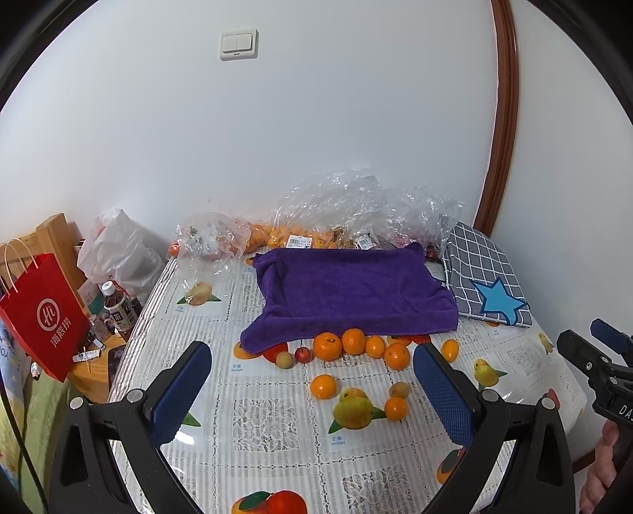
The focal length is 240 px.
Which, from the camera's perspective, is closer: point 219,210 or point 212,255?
point 212,255

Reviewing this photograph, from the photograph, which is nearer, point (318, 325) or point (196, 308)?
point (318, 325)

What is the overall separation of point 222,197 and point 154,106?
335 millimetres

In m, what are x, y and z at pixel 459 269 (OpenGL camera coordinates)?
(0.348, 0.011, -0.503)

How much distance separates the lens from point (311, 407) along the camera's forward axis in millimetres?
280

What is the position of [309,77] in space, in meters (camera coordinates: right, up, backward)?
(-0.007, 0.474, -0.445)

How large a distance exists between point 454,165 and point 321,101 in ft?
1.460

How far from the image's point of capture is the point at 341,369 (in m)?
0.333

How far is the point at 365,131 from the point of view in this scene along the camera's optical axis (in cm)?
54.1

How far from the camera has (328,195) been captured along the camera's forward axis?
0.593 metres

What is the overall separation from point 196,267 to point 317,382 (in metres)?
0.340

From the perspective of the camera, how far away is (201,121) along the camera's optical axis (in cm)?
47.1

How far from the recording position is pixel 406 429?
0.253 metres

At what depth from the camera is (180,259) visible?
42.7 centimetres

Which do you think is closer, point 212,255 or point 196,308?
point 196,308

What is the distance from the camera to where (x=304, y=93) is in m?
0.470

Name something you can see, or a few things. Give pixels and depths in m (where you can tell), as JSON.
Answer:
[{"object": "red paper bag", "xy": [44, 316]}, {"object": "purple towel", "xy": [348, 291], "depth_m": 0.471}, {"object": "fruit-strewn worktop", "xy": [276, 418], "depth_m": 0.263}]

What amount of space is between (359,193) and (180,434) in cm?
62.7
